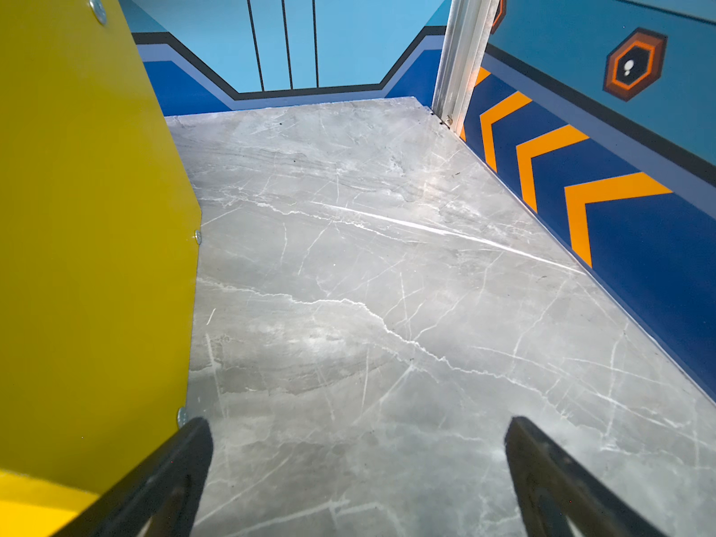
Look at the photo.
Q1. Find the distance between the spot at pixel x=695, y=422 and the camera. Answer in a sentence.
A1. The image puts the spot at pixel x=695, y=422 at a depth of 17.1cm.

Q2. Give the depth of the spot at pixel x=404, y=296 relative to the camera. Answer in a sentence.
A2. The camera is separated from the spot at pixel x=404, y=296 by 21.5cm.

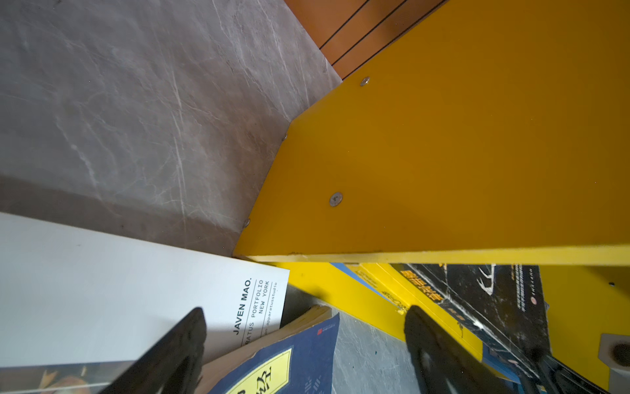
Q3. Find the distance between the spot at pixel x=332, y=155 and the camera. Answer in a sentence.
A3. The image puts the spot at pixel x=332, y=155 at a depth of 18.8cm.

Q4. Give the depth of the spot at pixel x=367, y=324 relative to the camera. Answer in a sentence.
A4. The camera is separated from the spot at pixel x=367, y=324 by 35.4cm.

